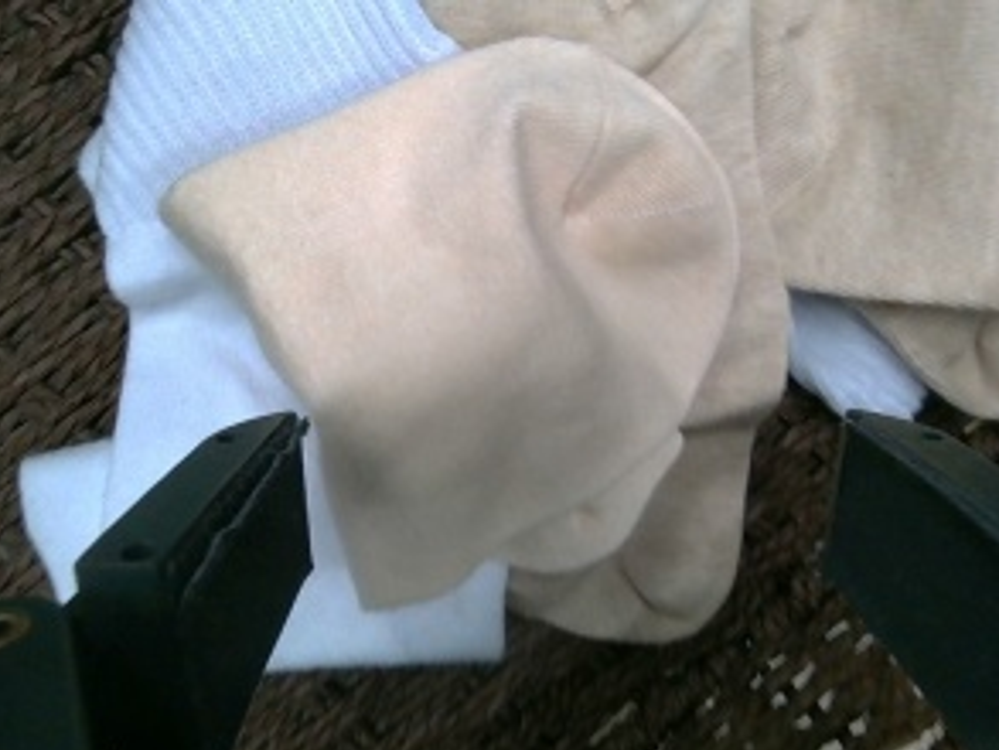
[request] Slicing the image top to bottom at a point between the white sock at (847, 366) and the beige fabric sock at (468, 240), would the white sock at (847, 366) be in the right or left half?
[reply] right
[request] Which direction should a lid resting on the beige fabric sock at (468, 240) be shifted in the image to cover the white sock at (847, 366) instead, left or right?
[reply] right
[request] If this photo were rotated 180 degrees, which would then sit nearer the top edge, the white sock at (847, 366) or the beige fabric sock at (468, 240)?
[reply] the white sock
